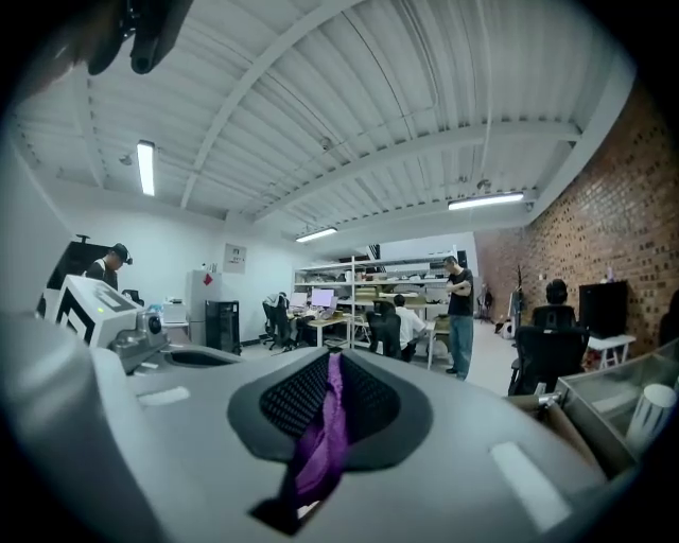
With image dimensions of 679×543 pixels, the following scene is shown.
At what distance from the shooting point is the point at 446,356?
205.3cm

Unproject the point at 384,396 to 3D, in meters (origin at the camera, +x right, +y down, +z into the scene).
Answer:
(0.020, 0.067, 0.061)

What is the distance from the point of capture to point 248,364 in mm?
66

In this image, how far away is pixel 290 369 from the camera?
70mm

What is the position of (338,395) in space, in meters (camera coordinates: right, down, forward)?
(-0.002, 0.101, 0.096)

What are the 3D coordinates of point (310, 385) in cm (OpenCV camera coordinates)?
(-1.9, 7.6, 7.9)

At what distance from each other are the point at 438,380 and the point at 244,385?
0.089 metres

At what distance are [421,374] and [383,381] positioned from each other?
22 millimetres

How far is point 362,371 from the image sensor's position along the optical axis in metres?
0.079

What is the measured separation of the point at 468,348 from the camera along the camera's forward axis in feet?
4.374

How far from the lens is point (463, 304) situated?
146.6cm

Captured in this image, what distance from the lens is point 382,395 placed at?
2.47 inches

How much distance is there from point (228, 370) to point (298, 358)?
0.039 m

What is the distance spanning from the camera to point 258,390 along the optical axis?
0.047 meters

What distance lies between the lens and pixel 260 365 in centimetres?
6.9
